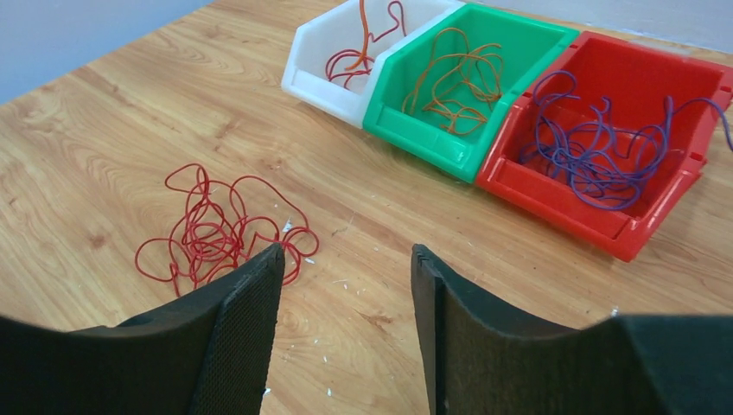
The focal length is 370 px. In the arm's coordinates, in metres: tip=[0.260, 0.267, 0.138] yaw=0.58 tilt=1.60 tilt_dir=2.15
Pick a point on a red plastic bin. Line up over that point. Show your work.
Red plastic bin: at (634, 73)
Spot straight below the gripper: (369, 364)
Gap right in the image ≈ 0.240 m
Gap up in the image ≈ 0.216 m
Image right, in the arm's axes = (cos(yaw), sin(yaw)) = (cos(0.58), sin(0.58)) = (0.836, 0.548)
Image up, in the arm's axes = (-sin(yaw), cos(yaw)) = (-0.548, 0.836)
Move = gap right × image right + gap up × image up = 0.240 × (0.836, 0.548) + 0.216 × (-0.548, 0.836) = (0.082, 0.312) m
Goal = tip + move = (0.260, 0.267) + (0.082, 0.312) = (0.342, 0.579) m
Length of the move = √(0.082² + 0.312²) = 0.323 m
Lined up already (within 0.02 m)? 0.323 ≥ 0.02, so no
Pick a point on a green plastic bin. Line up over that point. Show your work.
Green plastic bin: at (532, 41)
Spot straight below the gripper: (369, 364)
Gap right in the image ≈ 0.168 m
Gap up in the image ≈ 0.277 m
Image right, in the arm's axes = (cos(yaw), sin(yaw)) = (cos(0.58), sin(0.58)) = (0.836, 0.548)
Image up, in the arm's axes = (-sin(yaw), cos(yaw)) = (-0.548, 0.836)
Move = gap right × image right + gap up × image up = 0.168 × (0.836, 0.548) + 0.277 × (-0.548, 0.836) = (-0.011, 0.324) m
Goal = tip + move = (0.260, 0.267) + (-0.011, 0.324) = (0.249, 0.591) m
Length of the move = √((-0.011)² + 0.324²) = 0.324 m
Lined up already (within 0.02 m)? 0.324 ≥ 0.02, so no
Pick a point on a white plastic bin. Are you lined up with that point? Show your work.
White plastic bin: at (332, 34)
Spot straight below the gripper: (369, 364)
Gap right in the image ≈ -0.034 m
Gap up in the image ≈ 0.339 m
Image right, in the arm's axes = (cos(yaw), sin(yaw)) = (cos(0.58), sin(0.58)) = (0.836, 0.548)
Image up, in the arm's axes = (-sin(yaw), cos(yaw)) = (-0.548, 0.836)
Move = gap right × image right + gap up × image up = -0.034 × (0.836, 0.548) + 0.339 × (-0.548, 0.836) = (-0.214, 0.265) m
Goal = tip + move = (0.260, 0.267) + (-0.214, 0.265) = (0.046, 0.532) m
Length of the move = √((-0.214)² + 0.265²) = 0.341 m
Lined up (within 0.02 m)? 0.341 ≥ 0.02, so no
